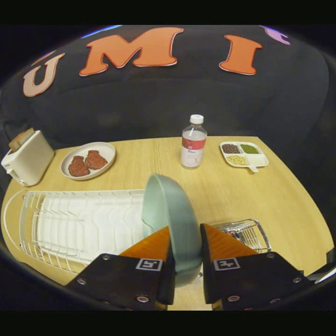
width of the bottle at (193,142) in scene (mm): 61
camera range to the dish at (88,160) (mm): 430
